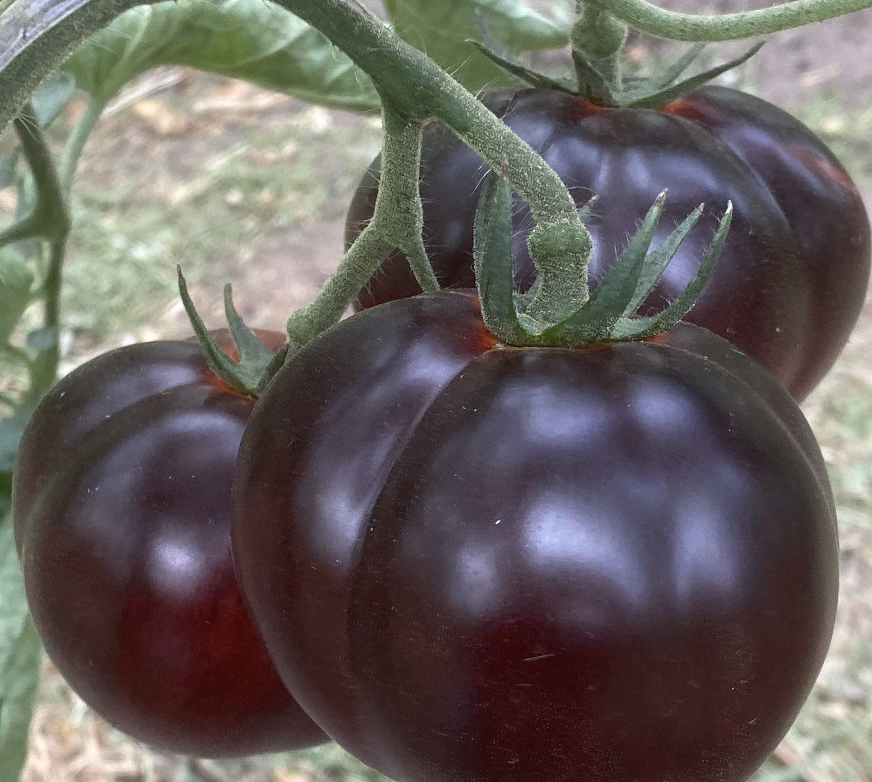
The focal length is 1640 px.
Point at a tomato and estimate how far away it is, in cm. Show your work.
Pixel: (149, 553)
Endpoints: (97, 358), (201, 755)
Size in pixels = √((201 - 97)² + (755 - 358)²) = 410 px
Actual size ≈ 6.2 cm
Depth = focal length · actual size / size in pixels = 1640 · 6.2 / 410 = 24.8 cm
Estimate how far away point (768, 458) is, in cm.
20.7
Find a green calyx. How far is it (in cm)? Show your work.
Pixel: (607, 295)
Endpoints: (476, 279), (704, 284)
Size in pixels = √((704 - 476)² + (284 - 279)²) = 228 px
Actual size ≈ 3.0 cm
Depth = focal length · actual size / size in pixels = 1640 · 3.0 / 228 = 21.6 cm
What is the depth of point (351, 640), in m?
0.208
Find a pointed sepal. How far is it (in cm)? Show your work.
Pixel: (244, 341)
Endpoints: (176, 266), (265, 384)
Size in pixels = √((265 - 176)² + (384 - 266)²) = 148 px
Actual size ≈ 2.3 cm
Depth = focal length · actual size / size in pixels = 1640 · 2.3 / 148 = 25.5 cm
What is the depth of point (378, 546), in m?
0.205
